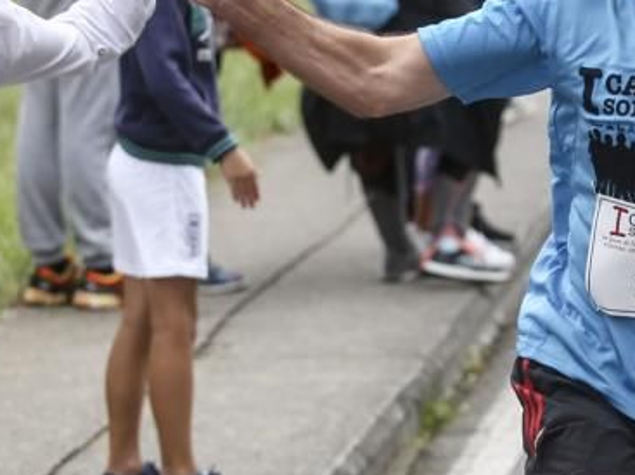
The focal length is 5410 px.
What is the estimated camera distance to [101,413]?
53.5 ft

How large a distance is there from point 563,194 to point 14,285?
10579mm

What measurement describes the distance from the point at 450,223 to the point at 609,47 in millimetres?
11005

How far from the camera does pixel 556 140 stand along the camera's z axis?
373 inches

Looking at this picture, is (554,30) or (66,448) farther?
(66,448)

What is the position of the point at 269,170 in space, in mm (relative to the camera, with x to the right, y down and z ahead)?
(-225, -313, 25108)

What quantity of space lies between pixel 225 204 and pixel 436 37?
1398cm

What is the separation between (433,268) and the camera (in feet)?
66.0

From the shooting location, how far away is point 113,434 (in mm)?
14206

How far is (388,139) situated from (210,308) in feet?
2.94

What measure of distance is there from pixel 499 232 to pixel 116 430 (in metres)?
7.28

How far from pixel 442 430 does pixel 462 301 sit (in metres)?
2.62

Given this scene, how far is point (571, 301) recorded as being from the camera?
30.6 feet

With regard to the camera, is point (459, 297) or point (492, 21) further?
point (459, 297)

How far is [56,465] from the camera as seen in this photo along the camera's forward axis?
15.1 m

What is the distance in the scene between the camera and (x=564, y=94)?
9335mm

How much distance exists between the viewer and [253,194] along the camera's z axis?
13.8m

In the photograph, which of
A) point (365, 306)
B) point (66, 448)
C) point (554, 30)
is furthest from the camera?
point (365, 306)

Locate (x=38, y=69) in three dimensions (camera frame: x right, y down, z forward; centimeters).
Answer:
(-45, -27, 868)

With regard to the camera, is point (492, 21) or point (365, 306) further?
point (365, 306)

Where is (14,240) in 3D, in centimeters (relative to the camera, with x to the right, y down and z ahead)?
(-119, 1, 2123)

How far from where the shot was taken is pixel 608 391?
910 centimetres

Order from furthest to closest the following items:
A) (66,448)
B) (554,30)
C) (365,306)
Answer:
(365,306), (66,448), (554,30)
